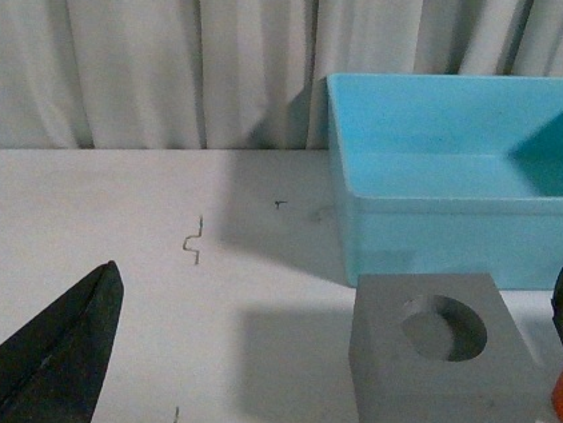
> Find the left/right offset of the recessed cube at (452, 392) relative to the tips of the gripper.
3.3 inches right
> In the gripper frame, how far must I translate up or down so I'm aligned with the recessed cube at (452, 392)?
7.0 inches down
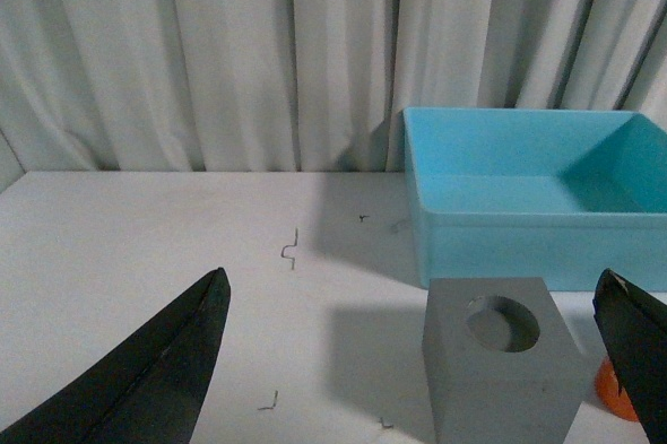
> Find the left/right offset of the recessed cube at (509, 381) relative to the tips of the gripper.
3.2 inches right
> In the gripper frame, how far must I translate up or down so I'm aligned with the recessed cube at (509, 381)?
7.0 inches down
